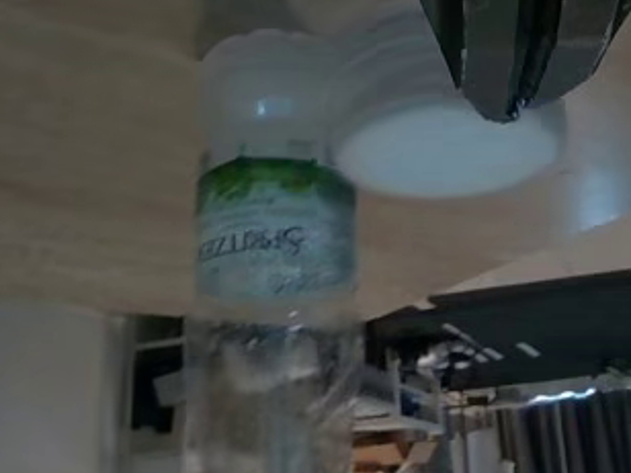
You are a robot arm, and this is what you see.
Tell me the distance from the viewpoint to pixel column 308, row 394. 0.287 m
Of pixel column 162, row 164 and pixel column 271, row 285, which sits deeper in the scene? pixel column 162, row 164
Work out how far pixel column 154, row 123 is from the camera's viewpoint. 0.378 m
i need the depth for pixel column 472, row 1 0.079 m
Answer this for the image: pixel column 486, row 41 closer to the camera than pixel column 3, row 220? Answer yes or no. yes
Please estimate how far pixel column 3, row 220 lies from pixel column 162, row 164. 0.130 m
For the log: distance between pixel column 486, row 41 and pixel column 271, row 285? 0.213 m
